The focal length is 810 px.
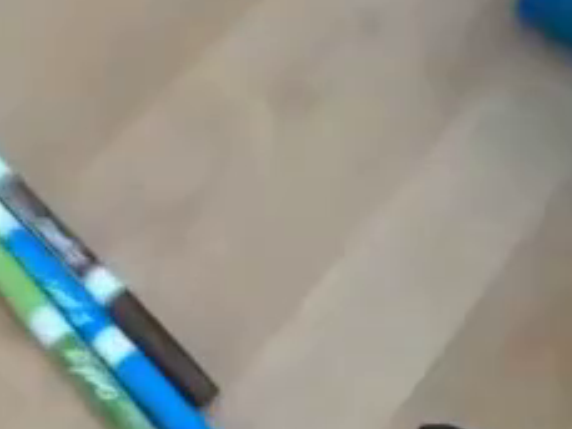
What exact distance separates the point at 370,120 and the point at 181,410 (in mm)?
146

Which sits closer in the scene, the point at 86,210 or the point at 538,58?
the point at 86,210

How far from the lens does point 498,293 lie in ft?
1.005

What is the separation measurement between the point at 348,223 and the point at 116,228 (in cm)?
8.5

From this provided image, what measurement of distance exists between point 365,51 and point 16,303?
182 millimetres

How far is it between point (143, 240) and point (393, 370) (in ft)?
0.317

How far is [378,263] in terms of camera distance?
0.302 metres

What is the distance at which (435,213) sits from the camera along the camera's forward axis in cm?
31.9

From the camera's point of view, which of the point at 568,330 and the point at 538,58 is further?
the point at 538,58

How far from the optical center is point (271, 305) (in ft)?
0.933

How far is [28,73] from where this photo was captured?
0.315 m

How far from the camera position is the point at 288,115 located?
0.330 m

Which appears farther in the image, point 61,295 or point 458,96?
point 458,96

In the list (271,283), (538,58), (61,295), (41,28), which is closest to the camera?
(61,295)

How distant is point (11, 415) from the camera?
240 mm

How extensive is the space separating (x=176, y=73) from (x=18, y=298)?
0.119 metres

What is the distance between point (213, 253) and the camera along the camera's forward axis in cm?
29.1

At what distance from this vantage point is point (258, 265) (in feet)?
0.956

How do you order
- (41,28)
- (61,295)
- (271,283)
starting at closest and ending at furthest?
(61,295)
(271,283)
(41,28)

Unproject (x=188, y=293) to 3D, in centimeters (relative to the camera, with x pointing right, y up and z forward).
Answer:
(-3.4, -2.7, 28.0)

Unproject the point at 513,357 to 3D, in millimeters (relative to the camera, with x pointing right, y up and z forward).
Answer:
(75, -50, 293)

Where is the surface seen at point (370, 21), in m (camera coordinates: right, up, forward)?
(0.033, 0.080, 0.366)

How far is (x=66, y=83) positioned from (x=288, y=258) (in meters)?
0.112
